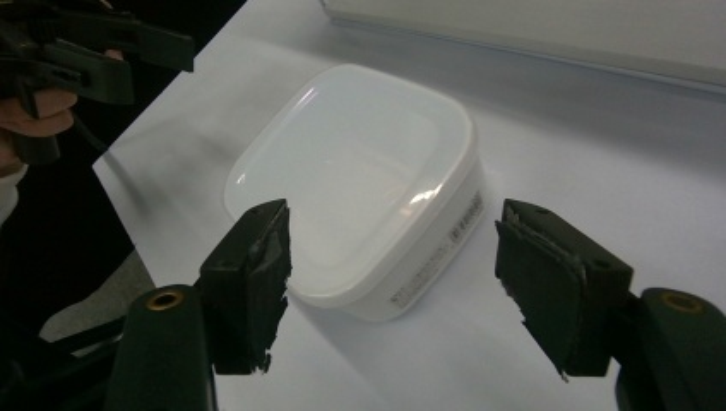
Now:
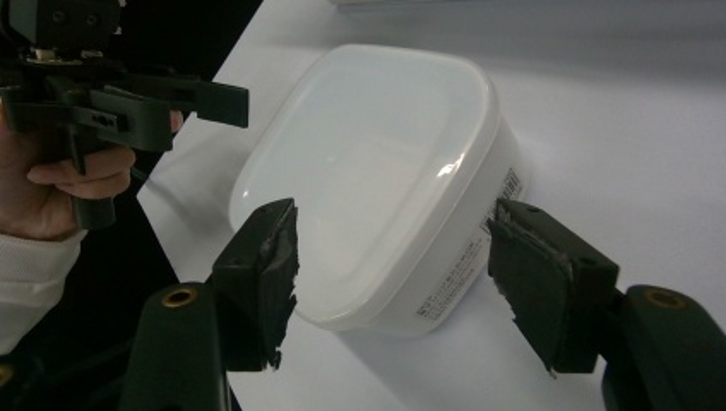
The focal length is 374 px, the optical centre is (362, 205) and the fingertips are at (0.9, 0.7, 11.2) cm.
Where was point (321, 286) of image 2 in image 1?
[308, 270]
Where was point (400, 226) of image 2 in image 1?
[388, 228]
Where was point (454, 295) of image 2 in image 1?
[420, 288]
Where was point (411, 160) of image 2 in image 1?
[401, 175]
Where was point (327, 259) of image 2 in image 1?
[313, 249]
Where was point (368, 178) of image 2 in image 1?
[361, 185]
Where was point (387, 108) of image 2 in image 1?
[383, 129]
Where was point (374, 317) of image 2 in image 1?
[352, 302]
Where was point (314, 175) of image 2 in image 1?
[309, 174]
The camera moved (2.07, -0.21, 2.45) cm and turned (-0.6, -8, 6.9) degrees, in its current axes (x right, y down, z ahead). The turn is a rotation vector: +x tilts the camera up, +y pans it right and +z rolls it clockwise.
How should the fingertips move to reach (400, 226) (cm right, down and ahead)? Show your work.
Same point in image 1: (388, 228)
Lens distortion: small
Without the rotation = (388, 228) rotated by (0.6, 8, -6.9) degrees = (444, 218)
Parallax in x = 444 - 400 = 44 px
Pixels from centre = 444 - 362 = 82 px
Depth = (focal length * move right - pixels from centre * move ahead) / parallax = (374 * 2.07 - 82 * 2.45) / 44 = (774.18 - 200.9) / 44 = 573.28 / 44 = 13.0 cm
Right of the camera = (x - centre x) * depth / focal length = (400 - 362) * 13.0 / 374 = 1.3 cm
Down from the camera = (y - centre y) * depth / focal length = (226 - 205) * 13.0 / 374 = 0.7 cm
From the fingertips = (right, down, depth) - fingertips = (1.3, 0.7, 13.0) - (0.9, 0.7, 11.2) = (0.4, 0.0, 1.8) cm
Between the fingers? no
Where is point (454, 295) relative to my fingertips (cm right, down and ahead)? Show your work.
Same point in image 1: (420, 288)
Lens distortion: small
Without the rotation = (420, 288) rotated by (0.6, 8, -6.9) degrees = (484, 276)
Parallax in x = 484 - 454 = 30 px
Pixels from centre = 484 - 362 = 122 px
Depth = (focal length * move right - pixels from centre * move ahead) / parallax = (374 * 2.07 - 122 * 2.45) / 30 = (774.18 - 298.9) / 30 = 475.28 / 30 = 15.8 cm
Right of the camera = (x - centre x) * depth / focal length = (454 - 362) * 15.8 / 374 = 3.9 cm
Down from the camera = (y - centre y) * depth / focal length = (295 - 205) * 15.8 / 374 = 3.8 cm
From the fingertips = (right, down, depth) - fingertips = (3.9, 3.8, 15.8) - (0.9, 0.7, 11.2) = (3.0, 3.1, 4.6) cm
Between the fingers? no
